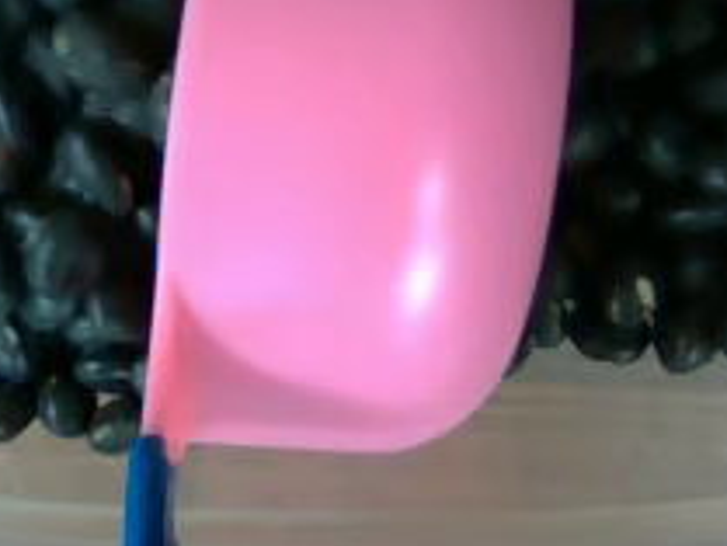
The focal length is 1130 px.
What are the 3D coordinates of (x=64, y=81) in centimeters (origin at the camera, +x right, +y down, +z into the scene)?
(-3.3, -2.1, 12.0)

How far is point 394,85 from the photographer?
0.331ft

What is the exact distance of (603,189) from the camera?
0.456 ft

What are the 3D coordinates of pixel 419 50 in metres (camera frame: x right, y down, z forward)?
(0.005, -0.020, 0.101)

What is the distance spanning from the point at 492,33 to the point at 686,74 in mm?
38

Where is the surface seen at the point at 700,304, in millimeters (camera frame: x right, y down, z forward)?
(38, 3, 141)

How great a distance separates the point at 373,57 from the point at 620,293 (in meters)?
0.053

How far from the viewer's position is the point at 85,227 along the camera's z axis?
0.402 feet

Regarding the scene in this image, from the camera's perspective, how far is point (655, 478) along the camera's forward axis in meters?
0.197

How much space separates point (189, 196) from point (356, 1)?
0.074 feet

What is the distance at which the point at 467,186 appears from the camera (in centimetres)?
10.4

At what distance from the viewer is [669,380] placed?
19.1cm

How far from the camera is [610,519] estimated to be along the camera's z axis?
0.200 meters

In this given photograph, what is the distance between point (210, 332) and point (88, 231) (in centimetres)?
2.7

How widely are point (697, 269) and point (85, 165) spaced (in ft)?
0.236

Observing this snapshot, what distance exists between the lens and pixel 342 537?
202mm

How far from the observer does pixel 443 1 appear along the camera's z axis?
102mm
